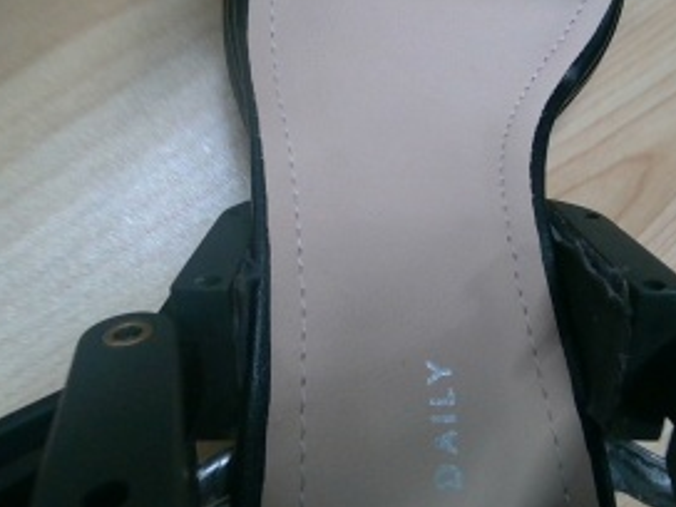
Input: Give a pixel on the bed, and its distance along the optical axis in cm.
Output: Not visible.
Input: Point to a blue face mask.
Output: No blue face mask in this image.
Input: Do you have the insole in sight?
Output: Yes.
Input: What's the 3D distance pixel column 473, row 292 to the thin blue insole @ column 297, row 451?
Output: Not in the image.
